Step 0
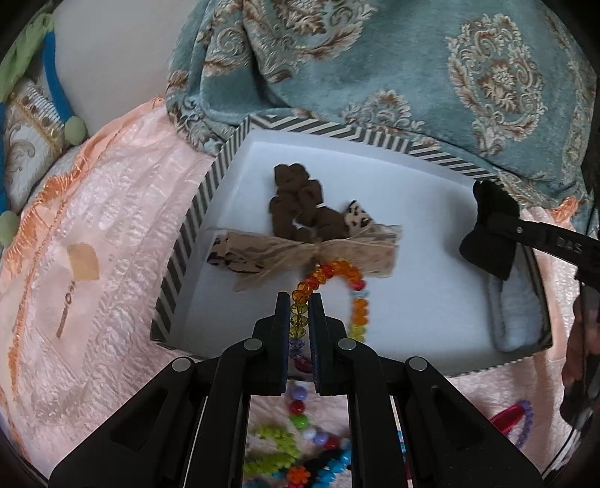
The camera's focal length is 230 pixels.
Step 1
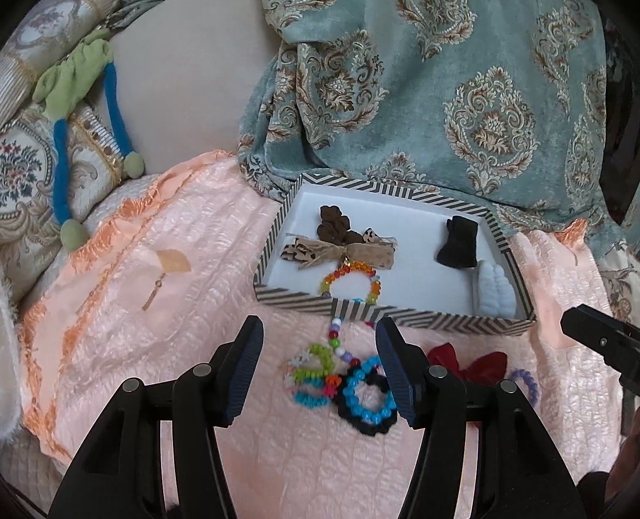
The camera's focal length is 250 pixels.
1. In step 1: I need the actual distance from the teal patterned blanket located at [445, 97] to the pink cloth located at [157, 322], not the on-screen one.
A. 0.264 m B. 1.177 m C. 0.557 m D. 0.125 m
C.
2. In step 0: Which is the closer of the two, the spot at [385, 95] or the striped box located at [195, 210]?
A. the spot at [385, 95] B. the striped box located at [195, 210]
B.
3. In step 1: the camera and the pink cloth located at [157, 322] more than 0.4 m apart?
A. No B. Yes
A.
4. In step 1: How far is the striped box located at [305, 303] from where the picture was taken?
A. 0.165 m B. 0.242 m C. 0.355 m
B.
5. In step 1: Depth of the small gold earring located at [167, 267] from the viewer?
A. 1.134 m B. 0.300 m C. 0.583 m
B.
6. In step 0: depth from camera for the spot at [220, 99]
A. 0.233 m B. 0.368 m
A.
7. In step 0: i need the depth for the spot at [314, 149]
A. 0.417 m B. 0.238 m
B.
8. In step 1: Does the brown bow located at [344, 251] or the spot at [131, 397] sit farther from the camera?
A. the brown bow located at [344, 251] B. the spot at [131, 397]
A.
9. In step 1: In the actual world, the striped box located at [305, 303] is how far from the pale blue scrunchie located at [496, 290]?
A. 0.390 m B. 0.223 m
B.
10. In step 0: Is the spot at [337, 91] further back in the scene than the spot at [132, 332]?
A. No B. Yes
B.
